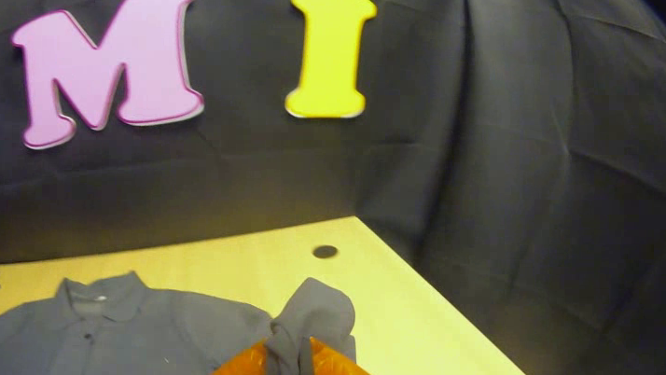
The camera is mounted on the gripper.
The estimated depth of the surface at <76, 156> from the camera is 0.39 m.
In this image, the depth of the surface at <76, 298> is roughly 0.36 m.
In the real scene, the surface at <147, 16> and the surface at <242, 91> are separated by 0.24 m, point to point.
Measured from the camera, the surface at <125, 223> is 0.52 m away.
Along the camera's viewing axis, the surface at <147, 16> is 0.35 m out.
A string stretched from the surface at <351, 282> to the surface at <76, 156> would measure 0.57 m.
